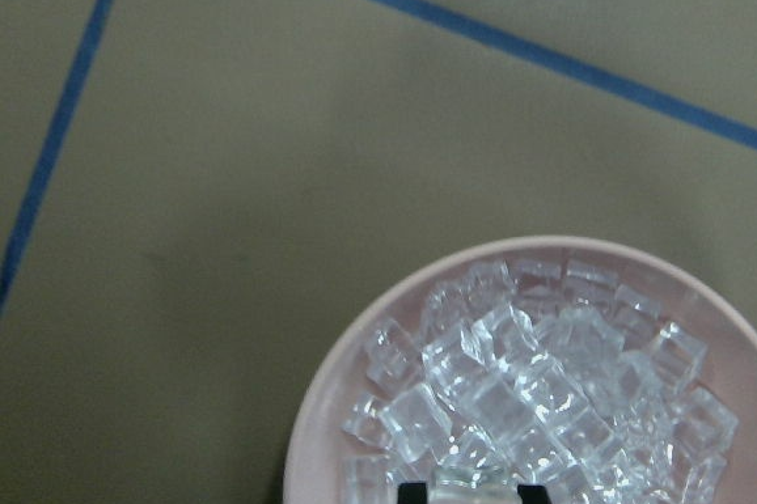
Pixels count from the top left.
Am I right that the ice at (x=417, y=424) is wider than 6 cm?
No.
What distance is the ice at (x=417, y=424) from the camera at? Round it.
26 cm.
